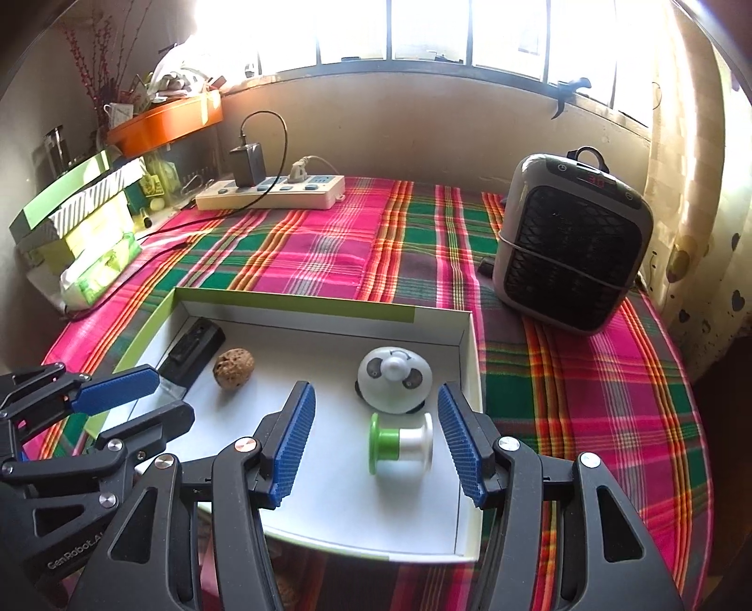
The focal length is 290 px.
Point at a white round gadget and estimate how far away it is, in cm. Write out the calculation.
Position in the image: (395, 378)
Edges: (358, 371), (430, 389)
Size in pixels = √((430 − 358)² + (389 − 371)²) = 74 px
Actual size ≈ 4.4 cm
Distance from the camera = focal length × actual size ÷ size in pixels = 290 × 4.4 ÷ 74 = 17.2 cm
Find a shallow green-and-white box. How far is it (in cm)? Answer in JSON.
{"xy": [400, 514], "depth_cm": 12.5}
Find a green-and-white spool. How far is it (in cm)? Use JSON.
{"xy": [387, 444], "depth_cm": 13.0}
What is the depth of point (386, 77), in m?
0.379
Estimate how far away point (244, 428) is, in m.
0.159
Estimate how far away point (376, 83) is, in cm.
39.1
